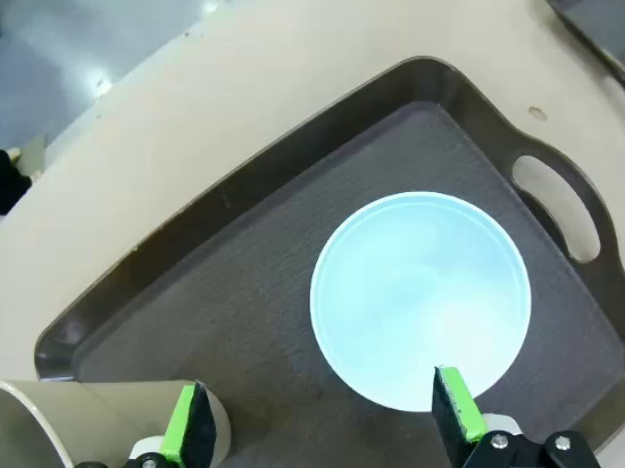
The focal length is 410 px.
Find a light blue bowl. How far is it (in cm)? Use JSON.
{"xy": [421, 298], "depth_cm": 20.9}
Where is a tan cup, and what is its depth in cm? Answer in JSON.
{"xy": [50, 427], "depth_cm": 9.7}
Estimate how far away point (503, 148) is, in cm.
26.3
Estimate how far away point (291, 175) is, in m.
0.278
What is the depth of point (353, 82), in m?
0.295
